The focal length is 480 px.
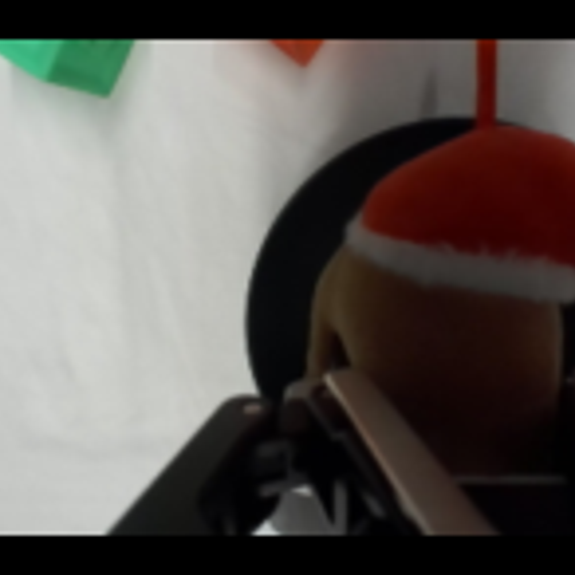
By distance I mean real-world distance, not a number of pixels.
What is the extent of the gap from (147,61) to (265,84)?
0.061 m

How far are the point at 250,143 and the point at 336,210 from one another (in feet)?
0.241

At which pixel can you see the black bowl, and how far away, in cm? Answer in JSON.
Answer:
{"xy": [289, 289], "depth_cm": 22.3}

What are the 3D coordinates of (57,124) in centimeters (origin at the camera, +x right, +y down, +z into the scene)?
(-12.0, -8.6, 26.6)

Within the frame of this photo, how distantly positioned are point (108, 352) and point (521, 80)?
0.884 ft

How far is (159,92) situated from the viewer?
0.254m

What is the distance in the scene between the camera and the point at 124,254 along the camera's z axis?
0.277 m

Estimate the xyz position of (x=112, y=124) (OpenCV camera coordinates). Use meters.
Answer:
(-0.091, -0.086, 0.262)

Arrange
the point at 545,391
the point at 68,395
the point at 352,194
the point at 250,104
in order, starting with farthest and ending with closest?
the point at 68,395 → the point at 250,104 → the point at 352,194 → the point at 545,391

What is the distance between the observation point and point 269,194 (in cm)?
25.7

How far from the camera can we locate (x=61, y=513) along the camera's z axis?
0.323 m

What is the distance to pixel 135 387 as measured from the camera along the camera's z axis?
0.295 meters

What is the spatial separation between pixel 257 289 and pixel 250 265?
0.202 feet

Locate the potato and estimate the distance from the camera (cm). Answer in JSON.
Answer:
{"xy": [466, 348], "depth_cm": 11.3}

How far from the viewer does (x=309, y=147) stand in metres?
0.249

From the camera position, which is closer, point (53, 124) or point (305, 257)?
point (305, 257)

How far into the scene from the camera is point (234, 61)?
24.5 centimetres

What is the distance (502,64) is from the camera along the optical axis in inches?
8.87

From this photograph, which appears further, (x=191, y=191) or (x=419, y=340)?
(x=191, y=191)
